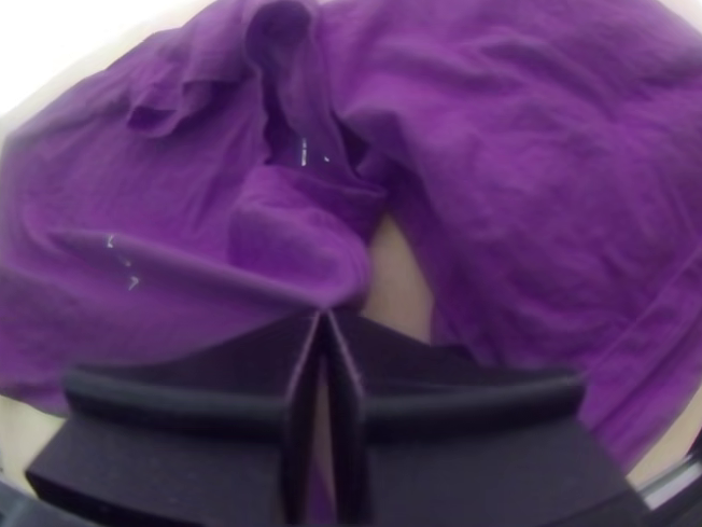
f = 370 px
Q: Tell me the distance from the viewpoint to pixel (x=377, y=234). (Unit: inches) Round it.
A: 8 in
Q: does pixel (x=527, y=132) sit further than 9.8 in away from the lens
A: no
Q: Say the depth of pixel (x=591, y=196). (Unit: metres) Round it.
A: 0.13 m
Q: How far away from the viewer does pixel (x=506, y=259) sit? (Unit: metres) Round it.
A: 0.14 m
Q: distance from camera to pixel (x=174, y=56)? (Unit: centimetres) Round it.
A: 26 cm
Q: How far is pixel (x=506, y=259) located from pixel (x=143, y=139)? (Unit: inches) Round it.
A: 12 in
